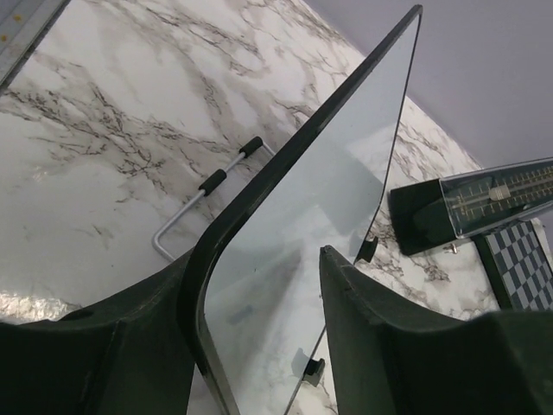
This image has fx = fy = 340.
Could you estimate how far the point at <274, 75> is from the camera (centimeters)? Answer in JSON.
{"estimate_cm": 39.5}
Could you estimate how far the point at <334, 104> is from the camera (centimeters)? Answer in JSON.
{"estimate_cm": 13.7}
Could you estimate how far the point at <484, 68> is from the camera (centimeters)? Answer in JSON.
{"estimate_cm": 56.3}
Could you estimate how far the point at <378, 244> is from the camera (centimeters)? Answer in JSON.
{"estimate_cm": 41.8}
Could you estimate how far the point at <61, 76> is from the camera (centimeters)? Answer in JSON.
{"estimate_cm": 24.2}
